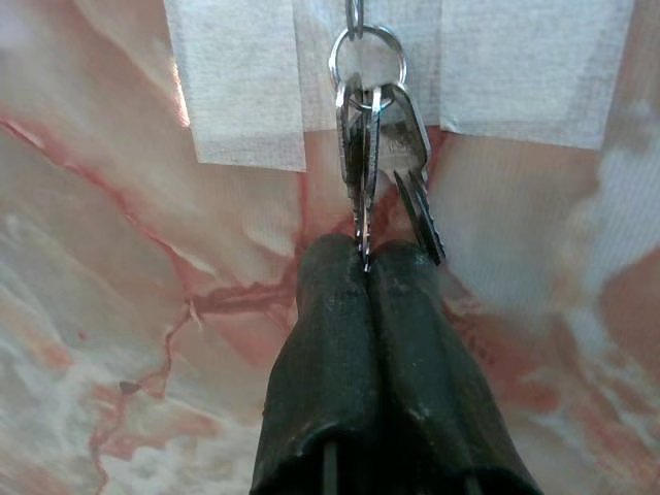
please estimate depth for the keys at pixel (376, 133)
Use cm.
9.3
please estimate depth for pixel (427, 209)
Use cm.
10.1
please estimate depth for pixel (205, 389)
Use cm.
17.9
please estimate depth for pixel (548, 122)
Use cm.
8.7
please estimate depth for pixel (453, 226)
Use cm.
10.4
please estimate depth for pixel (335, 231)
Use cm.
11.5
